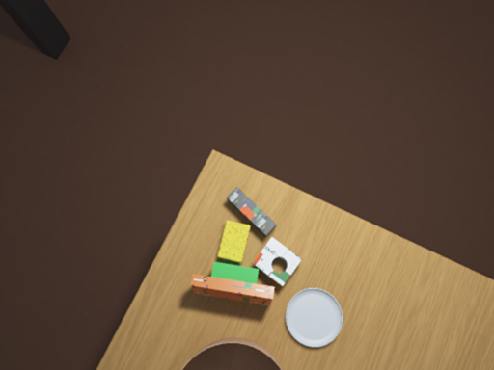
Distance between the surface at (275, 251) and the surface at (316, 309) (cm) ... 17cm
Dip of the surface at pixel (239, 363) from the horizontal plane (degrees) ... 0°
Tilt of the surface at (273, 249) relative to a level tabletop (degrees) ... 0°
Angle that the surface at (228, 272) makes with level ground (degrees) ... 0°
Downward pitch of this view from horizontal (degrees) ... 76°
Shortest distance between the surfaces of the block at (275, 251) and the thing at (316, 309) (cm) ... 4cm
